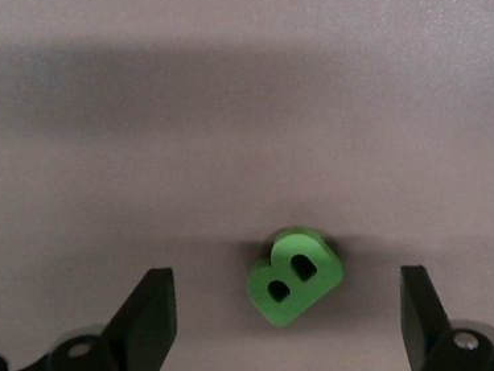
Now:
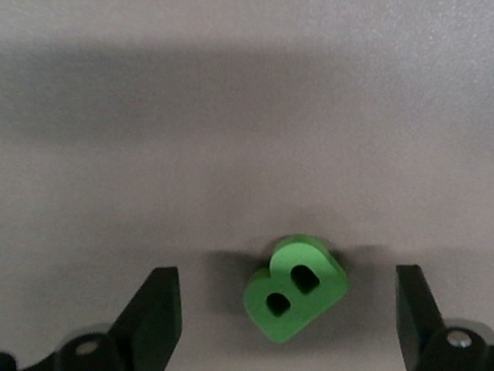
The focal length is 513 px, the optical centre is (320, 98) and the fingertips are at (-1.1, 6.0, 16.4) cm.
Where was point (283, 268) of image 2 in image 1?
[283, 257]
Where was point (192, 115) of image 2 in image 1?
[198, 116]
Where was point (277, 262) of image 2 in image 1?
[277, 252]
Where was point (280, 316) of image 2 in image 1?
[281, 301]
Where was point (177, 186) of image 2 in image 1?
[184, 182]
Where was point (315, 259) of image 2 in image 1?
[312, 249]
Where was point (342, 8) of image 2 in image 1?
[337, 17]
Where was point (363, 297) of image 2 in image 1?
[358, 284]
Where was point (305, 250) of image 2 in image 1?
[304, 240]
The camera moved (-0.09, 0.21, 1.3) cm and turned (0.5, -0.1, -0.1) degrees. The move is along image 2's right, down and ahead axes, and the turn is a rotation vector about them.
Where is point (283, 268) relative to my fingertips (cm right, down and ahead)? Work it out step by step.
In image 1: (283, 257)
Lens distortion: small
Corrected for the turn = (283, 257) rotated by (-0.5, 0.1, 0.1) degrees = (284, 262)
Shift in y = 262 − 268 = -6 px, too small to triangulate
Depth by eye ≈ 16.1 cm
Right of the camera = (x − centre x) × depth / focal length = (283 − 320) × 16.1 / 513 = -1.2 cm
Down from the camera = (y − centre y) × depth / focal length = (268 − 98) × 16.1 / 513 = 5.3 cm
Offset = (right, down, depth) − fingertips = (-1.2, 5.3, 16.1) − (-1.1, 6.0, 16.4) = (-0.1, -0.7, -0.3) cm
Between the fingers? yes
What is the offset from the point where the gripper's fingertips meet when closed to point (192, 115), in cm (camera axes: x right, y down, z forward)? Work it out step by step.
In image 1: (198, 116)
Lens distortion: small
Corrected for the turn = (198, 116) rotated by (-0.5, 0.1, 0.1) degrees = (199, 120)
Shift in x = 199 − 192 = 7 px, too small to triangulate
Depth by eye ≈ 16.3 cm
Right of the camera = (x − centre x) × depth / focal length = (192 − 320) × 16.3 / 513 = -4.1 cm
Down from the camera = (y − centre y) × depth / focal length = (115 − 98) × 16.3 / 513 = 0.5 cm
Offset = (right, down, depth) − fingertips = (-4.1, 0.5, 16.3) − (-1.1, 6.0, 16.4) = (-3.0, -5.5, -0.1) cm
Between the fingers? no
